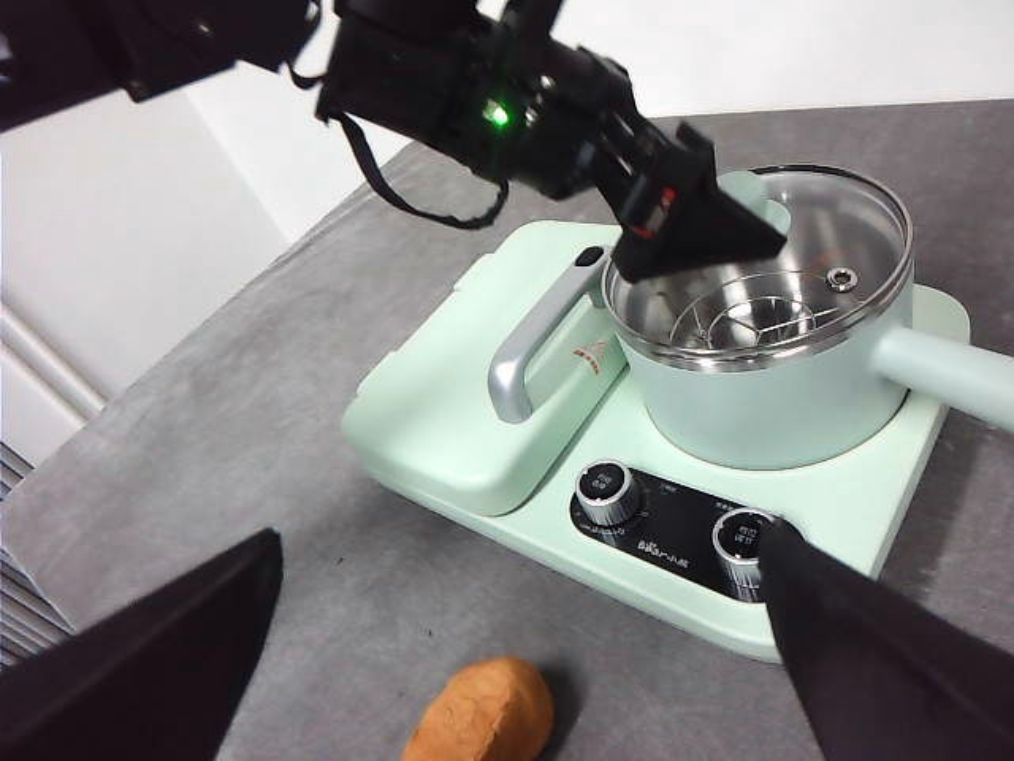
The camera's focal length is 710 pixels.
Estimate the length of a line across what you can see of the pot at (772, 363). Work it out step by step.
Physical size ~ 16.6 cm
Edge pixels: (775, 168), (825, 458)
Size in pixels = sqrt((825 - 775)**2 + (458 - 168)**2) = 294 px
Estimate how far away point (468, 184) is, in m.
0.924
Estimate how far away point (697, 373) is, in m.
0.355
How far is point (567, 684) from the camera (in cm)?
40.8
